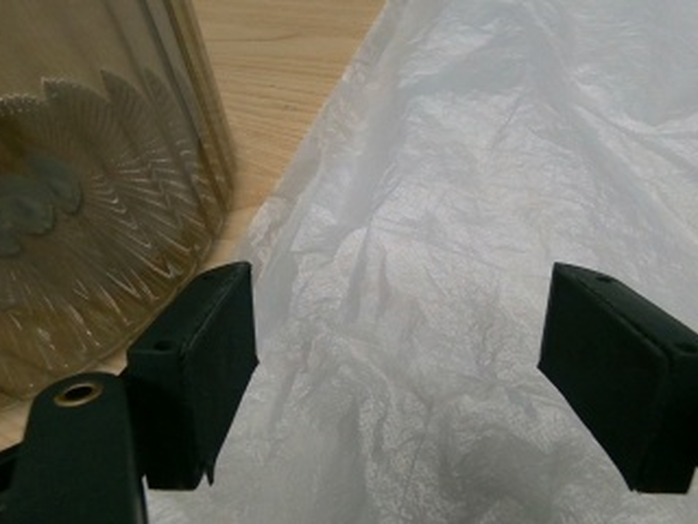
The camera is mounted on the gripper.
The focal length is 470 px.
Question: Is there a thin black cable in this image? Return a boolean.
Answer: false

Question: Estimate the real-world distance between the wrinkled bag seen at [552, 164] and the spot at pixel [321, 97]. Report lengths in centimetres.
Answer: Somewhere around 10.4 centimetres.

